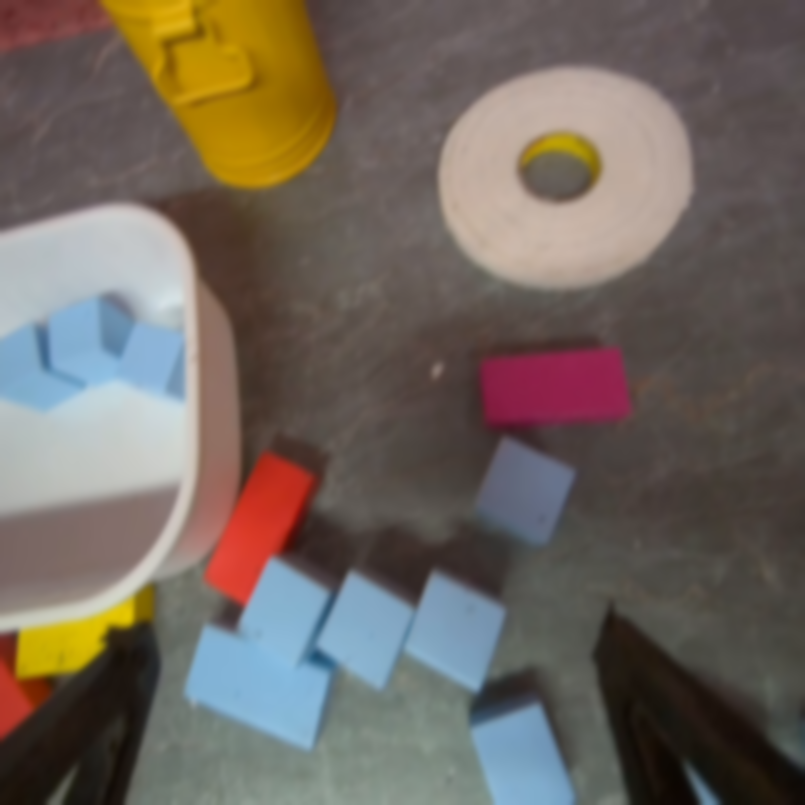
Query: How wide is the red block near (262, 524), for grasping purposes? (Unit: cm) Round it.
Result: 3 centimetres
